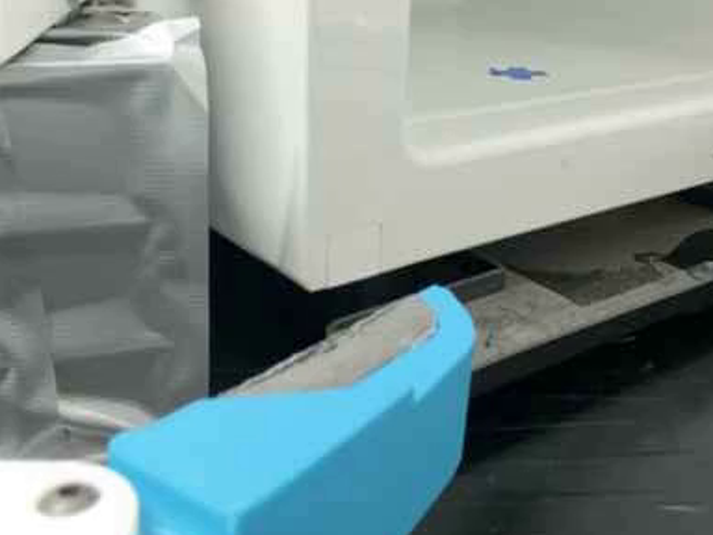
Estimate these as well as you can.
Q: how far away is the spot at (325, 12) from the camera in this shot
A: 0.202 m
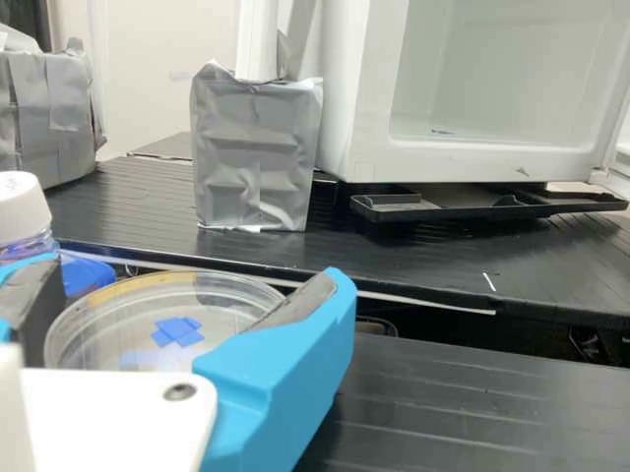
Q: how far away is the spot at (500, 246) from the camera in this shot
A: 0.356 m
